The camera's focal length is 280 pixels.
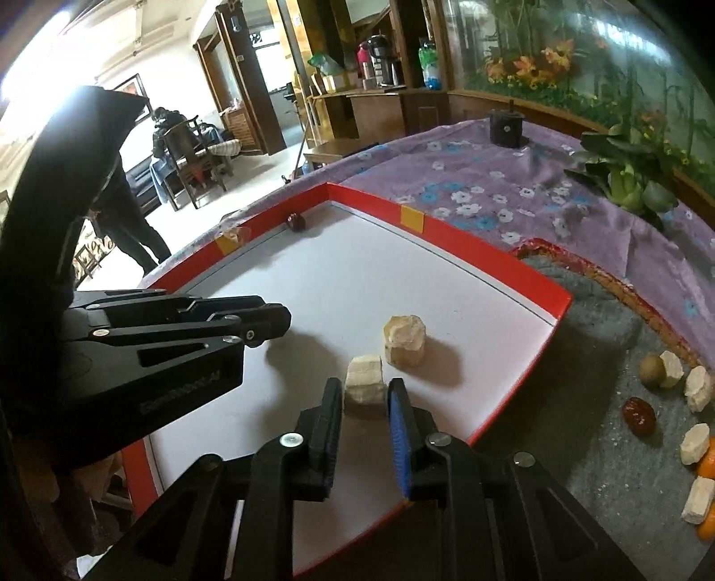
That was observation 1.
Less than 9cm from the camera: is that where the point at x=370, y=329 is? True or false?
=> false
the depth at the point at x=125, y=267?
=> around 208.6cm
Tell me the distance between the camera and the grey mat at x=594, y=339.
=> around 13.2cm
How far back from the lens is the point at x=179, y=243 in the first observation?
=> around 202.2cm
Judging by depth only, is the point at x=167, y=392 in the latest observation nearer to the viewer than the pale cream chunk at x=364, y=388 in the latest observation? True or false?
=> true
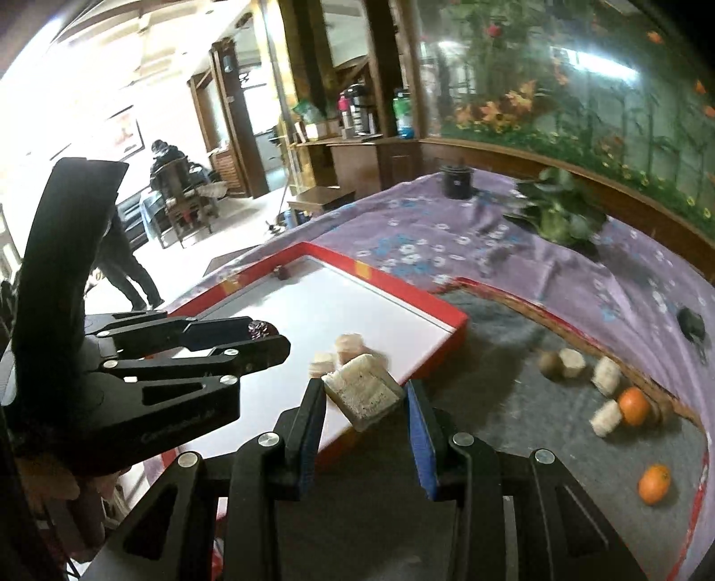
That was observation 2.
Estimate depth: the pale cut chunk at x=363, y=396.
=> around 11.2cm
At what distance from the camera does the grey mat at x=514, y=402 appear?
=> around 18.6cm
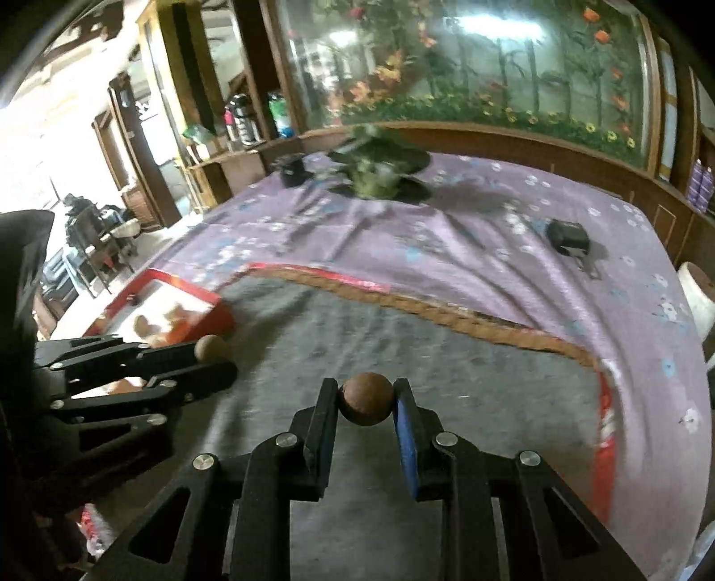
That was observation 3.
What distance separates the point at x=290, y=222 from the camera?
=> around 39.0cm
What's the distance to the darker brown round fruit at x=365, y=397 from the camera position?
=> around 10.5cm
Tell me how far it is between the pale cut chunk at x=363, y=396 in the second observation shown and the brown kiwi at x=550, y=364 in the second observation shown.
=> around 17.1cm
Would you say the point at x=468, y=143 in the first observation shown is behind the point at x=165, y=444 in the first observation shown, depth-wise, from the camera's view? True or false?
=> true
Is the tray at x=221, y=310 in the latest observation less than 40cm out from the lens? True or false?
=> true
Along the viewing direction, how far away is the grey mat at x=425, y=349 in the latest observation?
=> around 19.5cm
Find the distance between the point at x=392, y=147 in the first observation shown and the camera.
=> around 36.5cm
